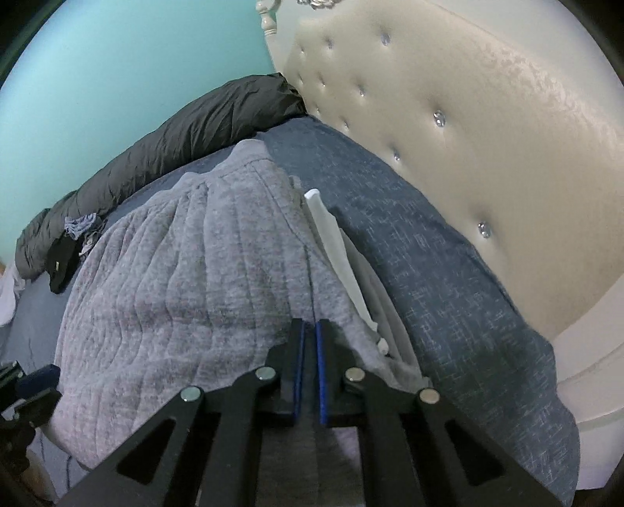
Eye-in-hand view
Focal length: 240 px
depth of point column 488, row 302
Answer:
The camera is separated from point column 488, row 302 by 203 mm.
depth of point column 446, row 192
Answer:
The camera is separated from point column 446, row 192 by 255 mm.
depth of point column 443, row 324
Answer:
The camera is separated from point column 443, row 324 by 207 mm.
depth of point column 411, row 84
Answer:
The camera is separated from point column 411, row 84 by 208 mm.
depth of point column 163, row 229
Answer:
The camera is separated from point column 163, row 229 by 154 mm.
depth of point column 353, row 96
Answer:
The camera is separated from point column 353, row 96 by 355 mm.
